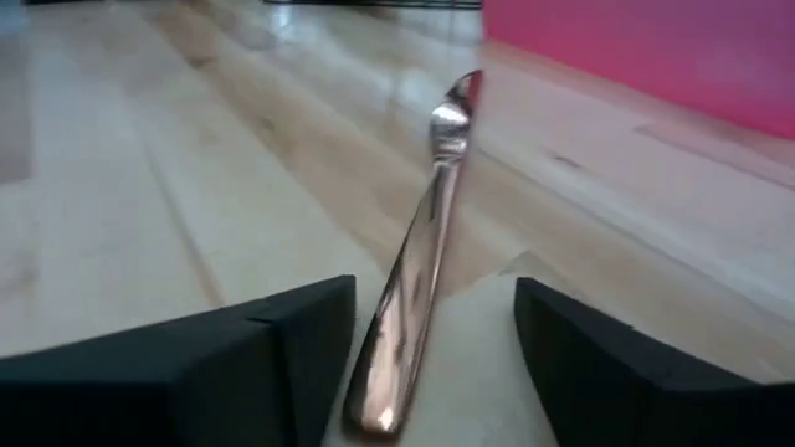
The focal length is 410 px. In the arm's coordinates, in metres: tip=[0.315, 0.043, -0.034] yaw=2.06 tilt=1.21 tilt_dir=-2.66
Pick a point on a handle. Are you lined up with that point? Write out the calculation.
Handle: at (388, 364)
Spot straight below the gripper: (436, 294)
Gap right in the image ≈ -0.012 m
Gap up in the image ≈ -0.030 m
Image right, in the arm's axes = (cos(yaw), sin(yaw)) = (cos(2.06), sin(2.06)) = (-0.470, 0.883)
Image up, in the arm's axes = (-sin(yaw), cos(yaw)) = (-0.883, -0.470)
Move = gap right × image right + gap up × image up = -0.012 × (-0.470, 0.883) + (-0.030) × (-0.883, -0.470) = (0.032, 0.004) m
Goal = tip + move = (0.315, 0.043) + (0.032, 0.004) = (0.347, 0.047) m
Distance to move = √(0.032² + 0.004²) = 0.032 m
Lined up (within 0.02 m)? 0.032 ≥ 0.02, so no
